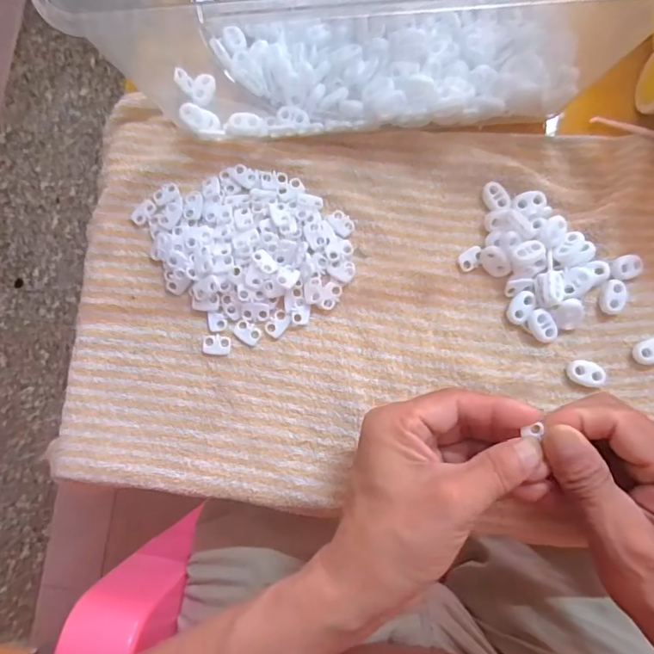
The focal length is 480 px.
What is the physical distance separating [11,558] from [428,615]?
75.2 centimetres

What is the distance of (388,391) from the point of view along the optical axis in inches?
12.19

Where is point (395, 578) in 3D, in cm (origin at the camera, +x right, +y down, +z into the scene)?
(3.1, 11.4, 22.0)

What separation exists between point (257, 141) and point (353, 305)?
13.2 centimetres

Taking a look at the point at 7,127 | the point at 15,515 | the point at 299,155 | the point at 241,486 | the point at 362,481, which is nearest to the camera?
the point at 362,481

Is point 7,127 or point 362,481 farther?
point 7,127

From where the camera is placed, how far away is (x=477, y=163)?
0.321m

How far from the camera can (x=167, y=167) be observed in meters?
0.336

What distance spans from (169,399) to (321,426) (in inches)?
3.95

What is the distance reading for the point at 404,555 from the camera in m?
0.219

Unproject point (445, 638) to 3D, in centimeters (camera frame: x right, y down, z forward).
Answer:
(8.5, 22.4, 34.8)

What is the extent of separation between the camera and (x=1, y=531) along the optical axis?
0.803 meters

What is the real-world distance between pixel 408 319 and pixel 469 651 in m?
0.248

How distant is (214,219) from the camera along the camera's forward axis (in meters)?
0.323

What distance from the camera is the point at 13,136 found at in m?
0.919

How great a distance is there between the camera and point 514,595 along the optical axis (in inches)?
14.74

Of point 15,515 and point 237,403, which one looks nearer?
point 237,403

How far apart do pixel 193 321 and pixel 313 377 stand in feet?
0.288

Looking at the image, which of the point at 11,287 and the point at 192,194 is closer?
the point at 192,194

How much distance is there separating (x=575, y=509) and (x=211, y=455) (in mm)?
208

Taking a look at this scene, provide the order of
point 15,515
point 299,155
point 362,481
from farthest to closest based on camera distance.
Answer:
point 15,515, point 299,155, point 362,481

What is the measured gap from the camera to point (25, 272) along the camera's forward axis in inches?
34.63

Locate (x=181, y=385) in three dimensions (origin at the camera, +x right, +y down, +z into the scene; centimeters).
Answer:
(-9.5, 3.8, 31.6)
